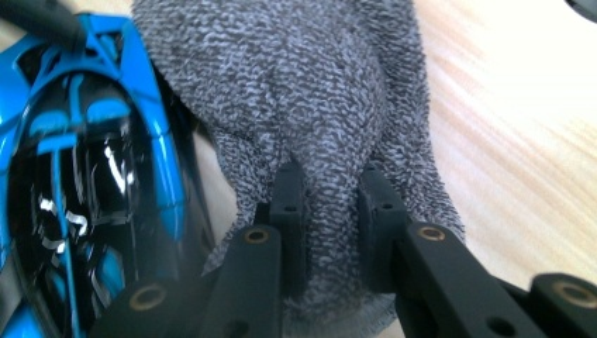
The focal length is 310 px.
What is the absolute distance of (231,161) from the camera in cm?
9.5

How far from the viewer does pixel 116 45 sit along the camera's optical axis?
0.113 m

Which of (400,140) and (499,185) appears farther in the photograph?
(499,185)

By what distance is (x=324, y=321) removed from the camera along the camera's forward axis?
8.1cm

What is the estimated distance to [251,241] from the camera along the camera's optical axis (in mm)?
65

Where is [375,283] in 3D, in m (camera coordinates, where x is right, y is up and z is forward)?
(0.019, -0.029, 0.076)

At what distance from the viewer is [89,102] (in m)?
0.105

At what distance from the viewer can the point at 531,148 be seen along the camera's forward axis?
132mm

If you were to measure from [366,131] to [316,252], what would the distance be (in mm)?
37

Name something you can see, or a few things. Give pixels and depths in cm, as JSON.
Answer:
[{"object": "grey terry cloth", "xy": [303, 106], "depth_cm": 8.6}]

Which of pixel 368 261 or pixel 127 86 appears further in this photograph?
pixel 127 86

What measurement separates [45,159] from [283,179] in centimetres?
7.3

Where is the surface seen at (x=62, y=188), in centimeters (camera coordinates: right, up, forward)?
(-7.0, -0.6, 9.0)

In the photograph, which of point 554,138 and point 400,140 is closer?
point 400,140

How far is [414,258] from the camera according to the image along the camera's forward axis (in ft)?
0.204

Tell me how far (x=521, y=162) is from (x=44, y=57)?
194mm

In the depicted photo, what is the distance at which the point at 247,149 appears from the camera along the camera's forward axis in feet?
0.311

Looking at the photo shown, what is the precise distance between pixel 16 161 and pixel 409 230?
12.0cm
